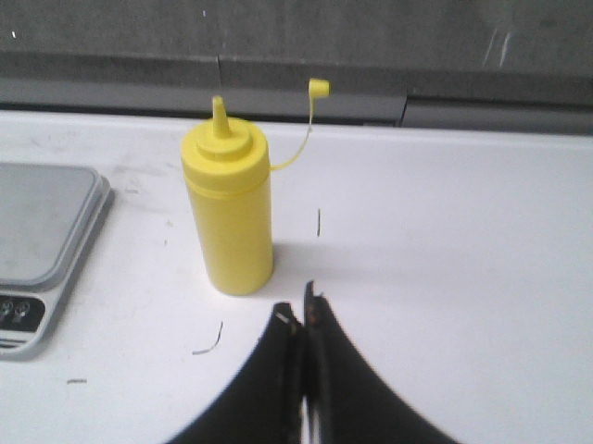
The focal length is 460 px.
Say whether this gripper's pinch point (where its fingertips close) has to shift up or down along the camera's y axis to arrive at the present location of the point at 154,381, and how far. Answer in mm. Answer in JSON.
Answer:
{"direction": "down", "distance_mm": 104}

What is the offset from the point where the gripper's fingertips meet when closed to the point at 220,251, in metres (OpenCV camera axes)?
(-0.061, 0.000, 0.245)

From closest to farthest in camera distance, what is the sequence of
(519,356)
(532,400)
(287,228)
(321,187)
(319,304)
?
1. (319,304)
2. (532,400)
3. (519,356)
4. (287,228)
5. (321,187)

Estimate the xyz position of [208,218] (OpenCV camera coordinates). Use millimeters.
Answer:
(-62, 5, 331)

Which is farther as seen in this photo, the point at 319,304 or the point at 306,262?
the point at 306,262

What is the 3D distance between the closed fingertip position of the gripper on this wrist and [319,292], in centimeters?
31.0

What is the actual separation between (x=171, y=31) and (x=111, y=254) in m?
0.279

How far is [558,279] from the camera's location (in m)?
0.436

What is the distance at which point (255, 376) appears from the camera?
78mm

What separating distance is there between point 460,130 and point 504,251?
0.613ft

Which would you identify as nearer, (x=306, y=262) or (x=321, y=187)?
(x=306, y=262)

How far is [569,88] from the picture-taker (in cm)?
51.5

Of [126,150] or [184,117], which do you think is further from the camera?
[184,117]

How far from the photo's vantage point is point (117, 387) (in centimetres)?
36.2

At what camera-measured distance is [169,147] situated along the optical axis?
54.9 cm

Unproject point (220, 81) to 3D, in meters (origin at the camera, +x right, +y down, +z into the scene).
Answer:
(-0.086, -0.151, 0.535)

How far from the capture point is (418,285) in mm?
430

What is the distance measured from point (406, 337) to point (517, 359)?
0.091 metres

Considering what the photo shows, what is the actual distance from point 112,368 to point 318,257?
0.205 meters

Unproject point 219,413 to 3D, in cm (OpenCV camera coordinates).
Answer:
(-1.1, 3.0, 6.8)

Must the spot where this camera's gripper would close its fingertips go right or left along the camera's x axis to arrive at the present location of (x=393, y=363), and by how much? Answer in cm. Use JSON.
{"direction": "right", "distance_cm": 7.9}

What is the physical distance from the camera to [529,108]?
1.813ft

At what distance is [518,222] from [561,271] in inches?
2.55

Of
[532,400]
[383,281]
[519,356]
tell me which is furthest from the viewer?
[383,281]

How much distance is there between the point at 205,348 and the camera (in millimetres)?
386

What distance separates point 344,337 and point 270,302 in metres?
0.330

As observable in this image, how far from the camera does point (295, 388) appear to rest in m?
0.079
